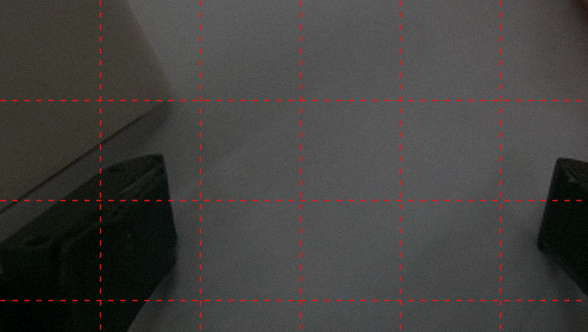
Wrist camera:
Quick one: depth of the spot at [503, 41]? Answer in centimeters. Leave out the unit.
12.2
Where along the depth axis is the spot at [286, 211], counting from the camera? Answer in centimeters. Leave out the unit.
10.2
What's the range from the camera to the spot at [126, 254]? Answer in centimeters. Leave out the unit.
7.0
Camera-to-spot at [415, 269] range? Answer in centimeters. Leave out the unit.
9.4
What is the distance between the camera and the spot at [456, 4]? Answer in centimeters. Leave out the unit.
12.9
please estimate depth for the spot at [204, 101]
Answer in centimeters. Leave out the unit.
11.7
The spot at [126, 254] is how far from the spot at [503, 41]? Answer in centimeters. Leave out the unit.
12.0
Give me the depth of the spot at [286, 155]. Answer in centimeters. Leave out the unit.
10.9
